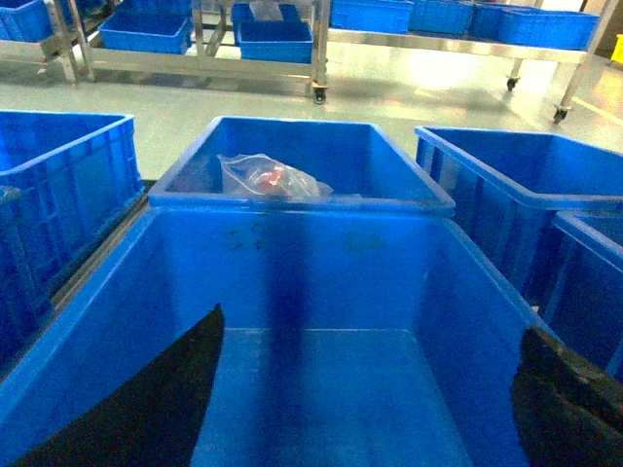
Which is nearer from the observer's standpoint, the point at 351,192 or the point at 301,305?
the point at 301,305

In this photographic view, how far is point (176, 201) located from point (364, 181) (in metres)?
0.52

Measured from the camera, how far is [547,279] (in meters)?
0.48

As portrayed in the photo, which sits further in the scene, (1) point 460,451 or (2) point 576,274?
(2) point 576,274

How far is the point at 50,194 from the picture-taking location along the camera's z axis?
20.28 inches

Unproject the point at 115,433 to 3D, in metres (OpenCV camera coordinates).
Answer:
(-0.033, 0.031, 0.063)

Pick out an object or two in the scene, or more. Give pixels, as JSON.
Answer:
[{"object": "clear bag", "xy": [274, 177]}]

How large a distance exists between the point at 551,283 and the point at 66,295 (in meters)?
0.61

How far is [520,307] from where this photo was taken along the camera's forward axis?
0.29m

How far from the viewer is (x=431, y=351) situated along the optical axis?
433 mm

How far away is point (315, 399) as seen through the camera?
0.39 m

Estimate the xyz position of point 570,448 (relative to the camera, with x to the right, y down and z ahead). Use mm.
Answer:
(47, 39, 73)

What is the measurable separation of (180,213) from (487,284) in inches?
11.73

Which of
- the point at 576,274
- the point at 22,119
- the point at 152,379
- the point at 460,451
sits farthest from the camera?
the point at 22,119

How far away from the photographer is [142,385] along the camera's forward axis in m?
0.07

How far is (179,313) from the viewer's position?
1.457ft

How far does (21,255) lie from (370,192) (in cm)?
58.2

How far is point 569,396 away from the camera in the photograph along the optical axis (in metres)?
0.08
